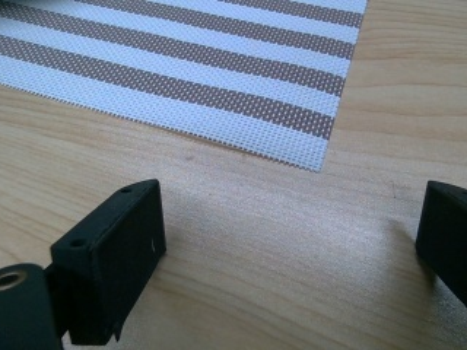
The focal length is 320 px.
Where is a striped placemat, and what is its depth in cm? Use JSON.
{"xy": [222, 70], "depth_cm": 13.8}
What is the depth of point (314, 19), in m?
0.15
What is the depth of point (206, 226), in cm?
10.4
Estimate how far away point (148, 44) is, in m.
0.15
